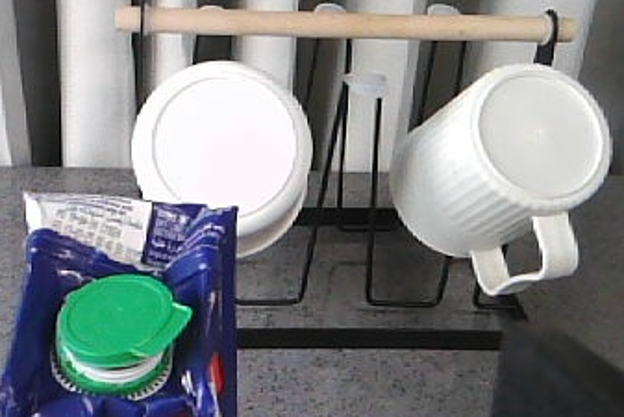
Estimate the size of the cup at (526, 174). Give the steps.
True span ≈ 11.1 cm
Endpoints: (434, 247), (603, 114)
Apparent span = √((603 - 434)² + (247 - 114)²) = 215 px
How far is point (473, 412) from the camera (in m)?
0.48
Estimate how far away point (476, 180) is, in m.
0.43
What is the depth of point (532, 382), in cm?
9.2
